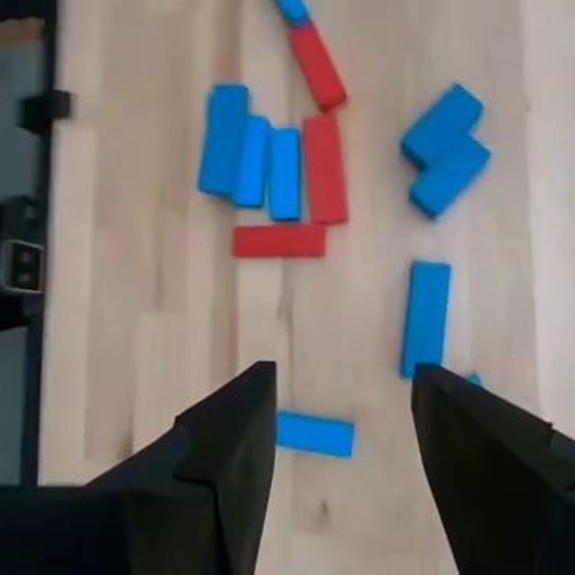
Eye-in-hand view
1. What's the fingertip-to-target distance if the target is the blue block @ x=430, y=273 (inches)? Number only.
11.7
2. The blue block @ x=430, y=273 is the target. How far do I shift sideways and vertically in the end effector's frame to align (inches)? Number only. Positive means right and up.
3.4, -2.8
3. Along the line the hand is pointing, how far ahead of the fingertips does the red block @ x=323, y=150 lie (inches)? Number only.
13.4
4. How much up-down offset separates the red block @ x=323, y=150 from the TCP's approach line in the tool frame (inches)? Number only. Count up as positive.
0.5
